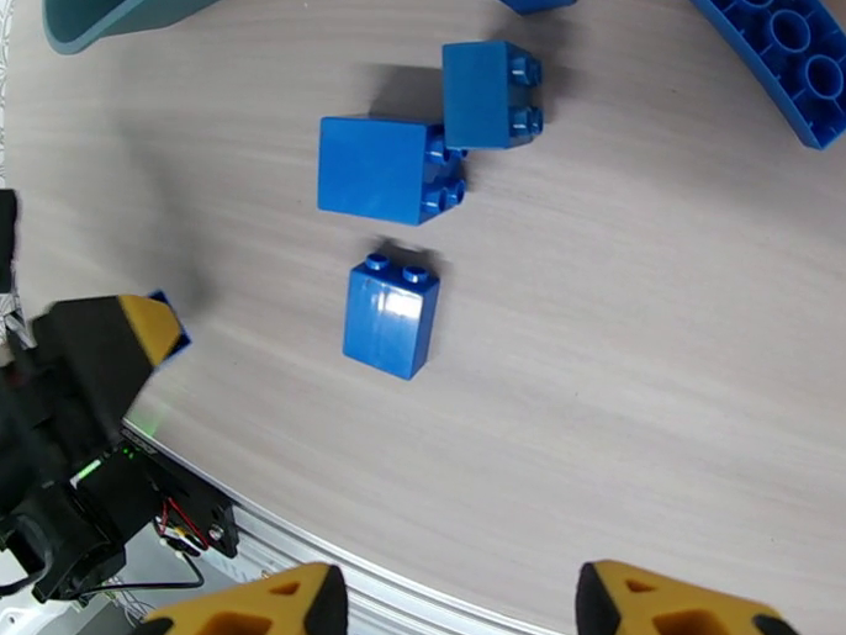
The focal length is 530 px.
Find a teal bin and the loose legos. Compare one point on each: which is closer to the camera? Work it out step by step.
Teal bin: at (104, 25), depth: about 12.5 cm
Loose legos: at (391, 318), depth: about 19.1 cm
Compare the depths: 12.5 < 19.1
Answer: teal bin
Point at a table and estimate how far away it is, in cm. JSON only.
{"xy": [671, 358], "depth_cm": 17.5}
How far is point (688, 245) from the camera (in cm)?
15.9
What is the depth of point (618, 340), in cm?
18.0
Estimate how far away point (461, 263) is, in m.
0.190
